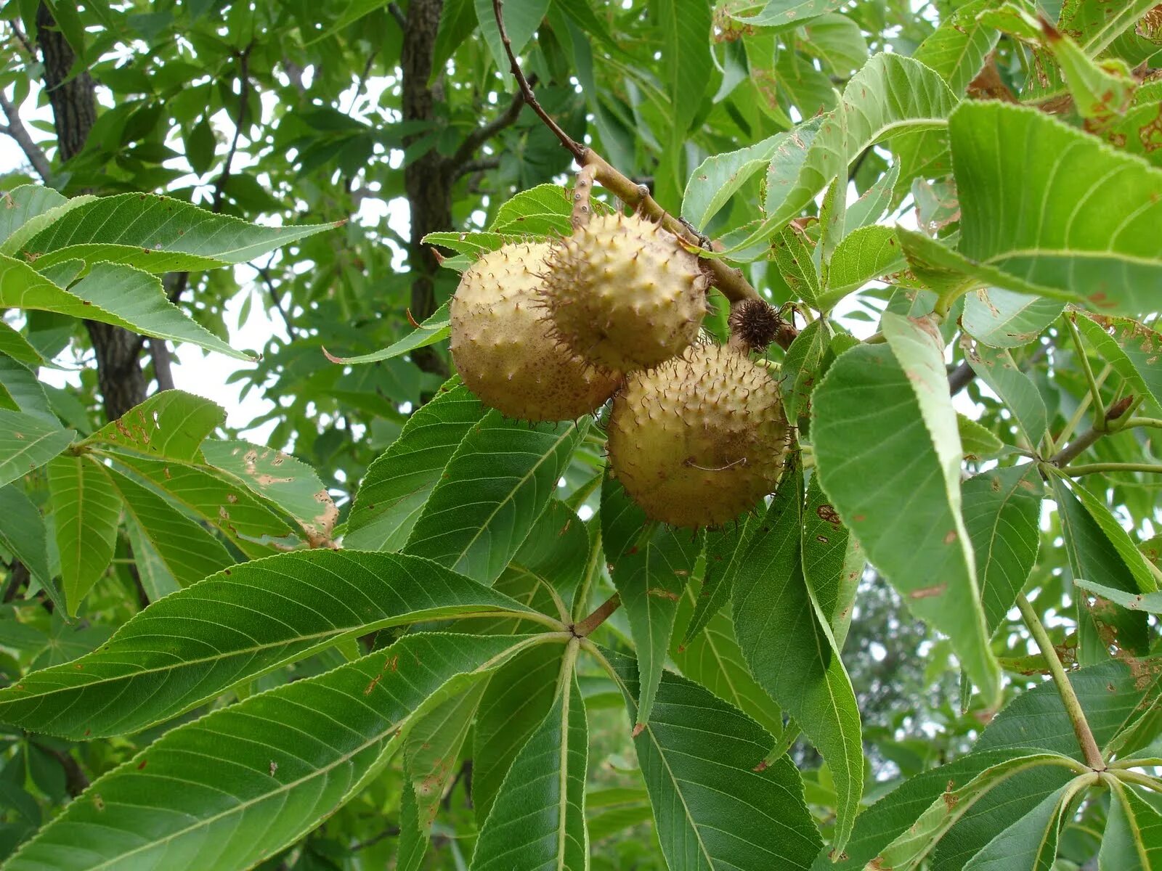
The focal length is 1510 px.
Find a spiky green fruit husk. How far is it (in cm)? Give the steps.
Position in the image: (699, 438)
Opposite edges: (633, 499), (768, 373)
Size in the image = sqrt((768 - 633)**2 + (499 - 373)**2) = 185 px
Actual size ~ 4.7 cm
Depth = focal length * actual size / size in the image = 1510 * 4.7 / 185 = 38.4 cm
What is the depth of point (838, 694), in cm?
35.1
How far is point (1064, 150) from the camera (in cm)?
27.9
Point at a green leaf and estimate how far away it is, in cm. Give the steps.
Position in the image: (905, 480)
Opposite edges: (863, 348), (989, 702)
Size in the image = sqrt((989 - 863)**2 + (702 - 348)**2) = 376 px
Actual size ~ 7.2 cm
Depth = focal length * actual size / size in the image = 1510 * 7.2 / 376 = 28.9 cm
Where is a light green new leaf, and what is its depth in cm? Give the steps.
Position in the image: (799, 650)
Opposite edges: (784, 473), (851, 832)
Size in the image = sqrt((851 - 784)**2 + (832 - 473)**2) = 365 px
Actual size ~ 8.7 cm
Depth = focal length * actual size / size in the image = 1510 * 8.7 / 365 = 36.0 cm
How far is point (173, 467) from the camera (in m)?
0.448
